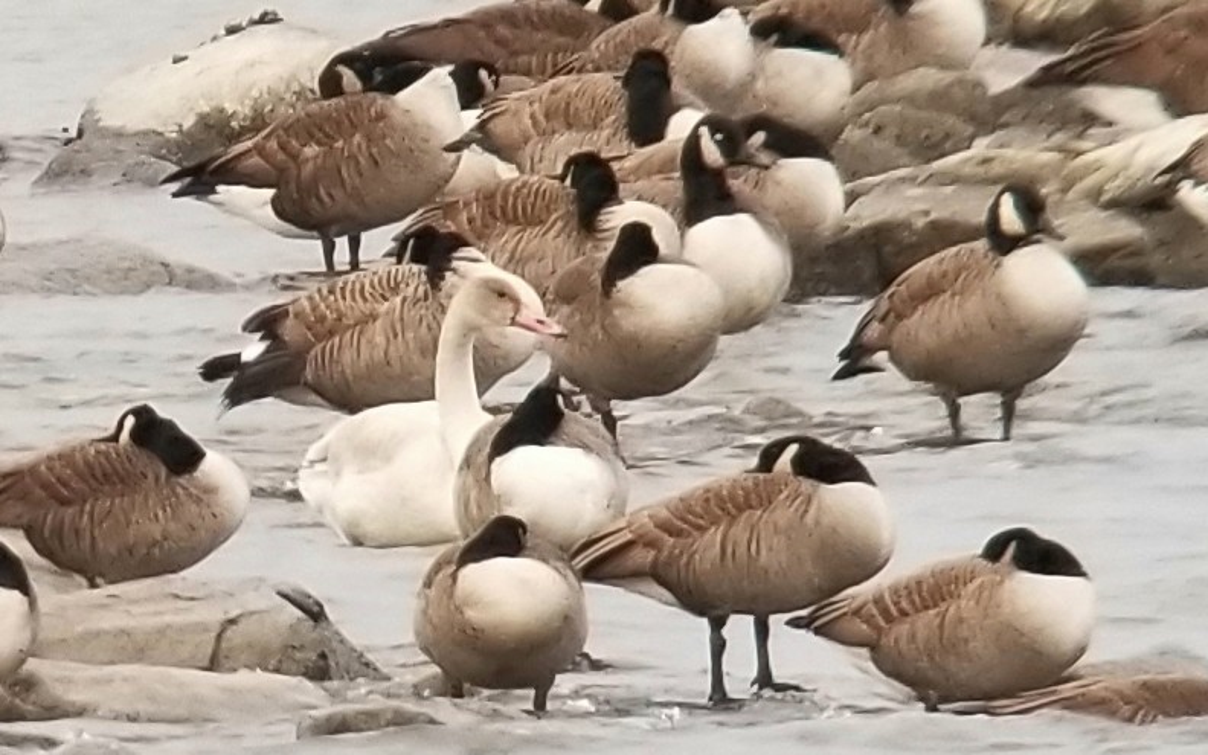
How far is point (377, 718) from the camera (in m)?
7.21
